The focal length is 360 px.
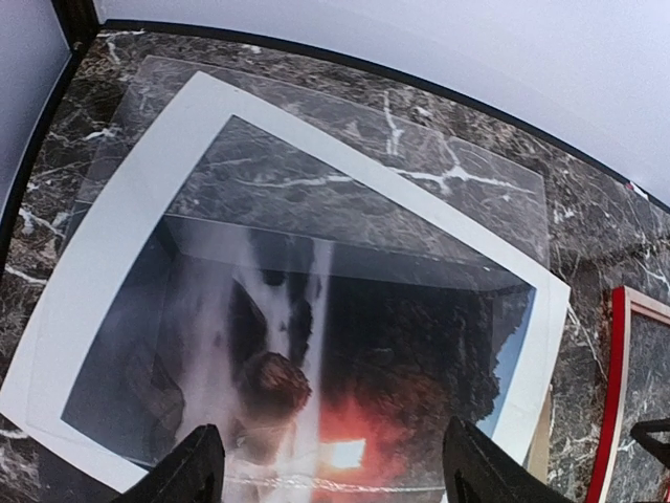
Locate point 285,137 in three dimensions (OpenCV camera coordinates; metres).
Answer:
(-0.031, -0.088, 0.266)

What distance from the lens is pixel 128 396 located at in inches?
7.60

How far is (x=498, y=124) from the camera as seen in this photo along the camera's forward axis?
1.115ft

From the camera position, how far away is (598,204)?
0.367 meters

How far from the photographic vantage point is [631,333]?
339mm

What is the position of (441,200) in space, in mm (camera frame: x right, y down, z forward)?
(97, -44, 291)

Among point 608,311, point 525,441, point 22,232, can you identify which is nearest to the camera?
point 22,232

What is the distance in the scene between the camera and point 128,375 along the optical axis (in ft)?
0.644

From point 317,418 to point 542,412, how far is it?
217 mm

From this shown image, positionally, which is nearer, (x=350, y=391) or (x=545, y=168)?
(x=350, y=391)

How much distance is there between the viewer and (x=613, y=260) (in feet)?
1.161

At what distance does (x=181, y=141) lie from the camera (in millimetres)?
243

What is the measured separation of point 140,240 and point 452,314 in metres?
0.235

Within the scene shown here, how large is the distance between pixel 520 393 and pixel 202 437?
0.933 ft

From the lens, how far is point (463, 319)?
0.878ft

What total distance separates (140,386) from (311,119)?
23.2 centimetres

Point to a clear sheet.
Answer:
[461, 200]

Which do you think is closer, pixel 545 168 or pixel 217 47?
pixel 217 47
